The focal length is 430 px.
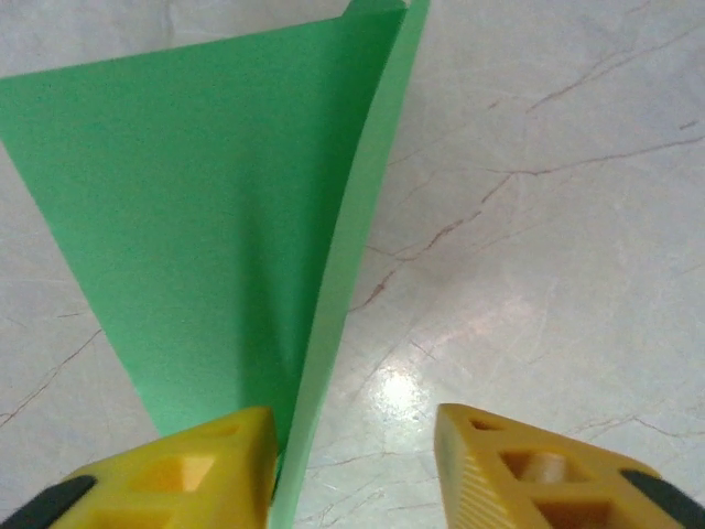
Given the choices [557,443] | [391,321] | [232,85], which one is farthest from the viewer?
[391,321]

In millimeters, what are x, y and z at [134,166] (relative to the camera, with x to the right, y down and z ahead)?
(-54, -25, 109)

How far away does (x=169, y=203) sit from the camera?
111 millimetres

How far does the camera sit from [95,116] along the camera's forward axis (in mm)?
106

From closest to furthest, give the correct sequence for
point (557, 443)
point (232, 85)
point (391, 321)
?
point (557, 443) < point (232, 85) < point (391, 321)

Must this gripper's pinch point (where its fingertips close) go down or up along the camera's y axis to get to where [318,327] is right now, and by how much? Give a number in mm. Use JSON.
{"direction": "up", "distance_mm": 18}

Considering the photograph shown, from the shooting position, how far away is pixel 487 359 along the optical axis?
0.128 metres

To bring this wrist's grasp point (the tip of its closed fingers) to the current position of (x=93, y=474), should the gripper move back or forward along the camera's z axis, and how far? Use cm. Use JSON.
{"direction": "back", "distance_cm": 2.8}

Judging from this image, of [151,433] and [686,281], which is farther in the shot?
[151,433]

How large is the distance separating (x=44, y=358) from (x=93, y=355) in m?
0.016

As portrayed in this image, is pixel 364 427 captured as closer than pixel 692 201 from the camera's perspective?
No

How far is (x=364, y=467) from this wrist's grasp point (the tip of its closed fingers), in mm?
58

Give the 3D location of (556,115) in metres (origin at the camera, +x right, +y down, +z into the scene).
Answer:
(0.051, -0.037, 0.105)

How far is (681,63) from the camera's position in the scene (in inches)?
3.97

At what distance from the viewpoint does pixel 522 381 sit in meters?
0.130

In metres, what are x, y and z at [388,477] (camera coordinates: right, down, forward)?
(0.014, 0.070, 0.143)

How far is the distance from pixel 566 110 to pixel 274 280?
8.5cm

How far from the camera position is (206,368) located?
0.127 meters

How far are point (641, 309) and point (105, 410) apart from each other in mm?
165

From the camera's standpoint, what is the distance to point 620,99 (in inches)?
4.09

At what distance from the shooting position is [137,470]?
0.066m

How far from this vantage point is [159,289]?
12.0cm

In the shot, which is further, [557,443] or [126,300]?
[126,300]

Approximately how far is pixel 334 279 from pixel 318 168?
0.030 metres

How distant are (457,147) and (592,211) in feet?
0.131

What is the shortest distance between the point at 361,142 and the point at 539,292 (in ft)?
0.211

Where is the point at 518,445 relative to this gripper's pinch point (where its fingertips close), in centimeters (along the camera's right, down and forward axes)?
(2.7, -0.6, -2.2)
